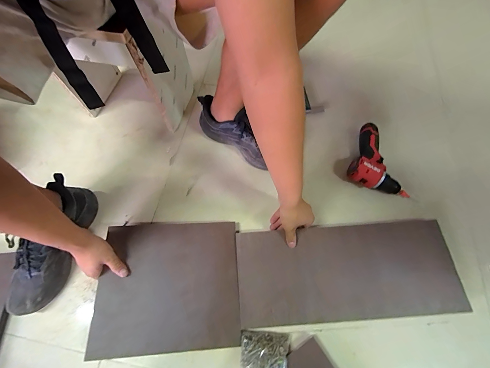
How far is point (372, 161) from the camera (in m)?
0.61
